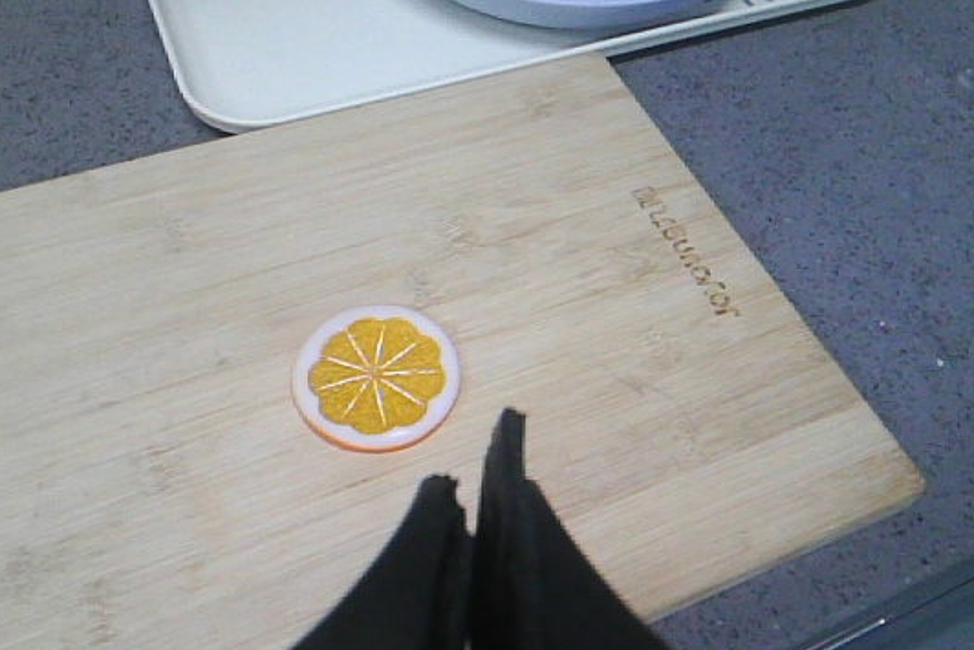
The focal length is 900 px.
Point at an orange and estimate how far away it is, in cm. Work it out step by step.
Location: (374, 378)
Endpoints: (293, 378), (458, 378)
Span in pixels = 458 - 293 = 165 px
Actual span ≈ 5.6 cm
Distance = focal length × actual span / span in pixels = 900 × 5.6 / 165 = 30.5 cm
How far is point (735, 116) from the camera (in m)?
0.42
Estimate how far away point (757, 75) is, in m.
0.43
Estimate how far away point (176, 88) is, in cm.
40.8
